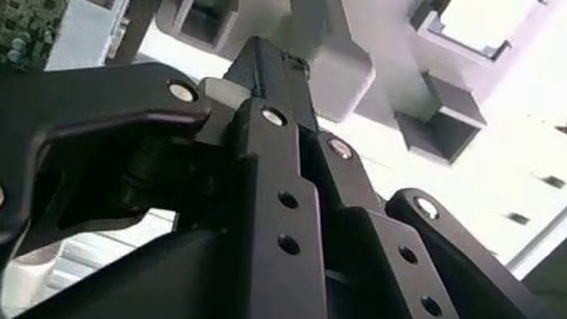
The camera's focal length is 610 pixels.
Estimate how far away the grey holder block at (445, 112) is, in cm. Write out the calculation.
Real size ~ 5.0 cm
Opposite edges: (416, 153), (462, 90)
Size in pixels = sqrt((462 - 416)**2 + (153 - 90)**2) = 78 px
Depth = focal length * real size / size in pixels = 610 * 5.0 / 78 = 39.1 cm
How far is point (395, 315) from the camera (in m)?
0.08
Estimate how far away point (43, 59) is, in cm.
38.0
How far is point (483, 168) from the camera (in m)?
0.43
